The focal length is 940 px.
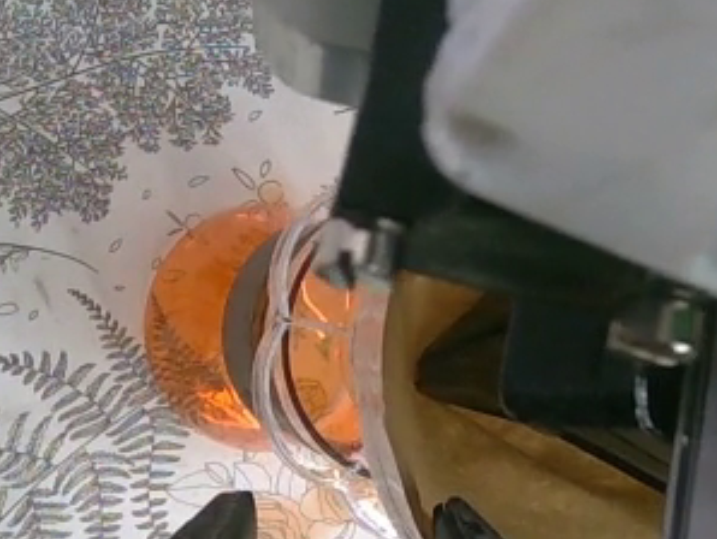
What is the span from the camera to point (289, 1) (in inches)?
2.53

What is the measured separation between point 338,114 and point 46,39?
108 millimetres

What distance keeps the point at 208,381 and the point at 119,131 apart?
9.4 cm

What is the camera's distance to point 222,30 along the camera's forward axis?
0.353 m

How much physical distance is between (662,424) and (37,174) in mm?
271

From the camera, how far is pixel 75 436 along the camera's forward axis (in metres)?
0.326

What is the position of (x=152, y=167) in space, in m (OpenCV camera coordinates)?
(-0.073, -0.036, 0.341)

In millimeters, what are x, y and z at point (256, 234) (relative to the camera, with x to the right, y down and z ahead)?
(-38, -12, 354)

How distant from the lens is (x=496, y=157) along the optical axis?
49 mm

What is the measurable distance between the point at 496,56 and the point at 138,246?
30.5 centimetres

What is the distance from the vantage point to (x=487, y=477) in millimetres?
182

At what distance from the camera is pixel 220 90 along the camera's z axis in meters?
0.352

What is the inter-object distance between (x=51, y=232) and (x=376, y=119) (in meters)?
0.289

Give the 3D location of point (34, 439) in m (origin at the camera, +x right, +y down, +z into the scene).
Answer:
(-0.113, 0.059, 0.321)

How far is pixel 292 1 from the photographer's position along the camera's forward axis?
0.064 metres

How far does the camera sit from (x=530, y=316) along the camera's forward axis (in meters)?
0.104

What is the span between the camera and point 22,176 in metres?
0.323
